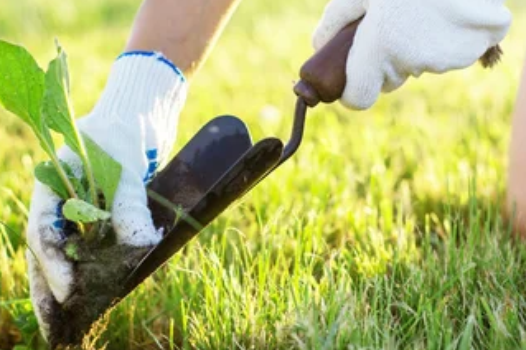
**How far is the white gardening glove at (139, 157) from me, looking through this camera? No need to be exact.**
968 millimetres

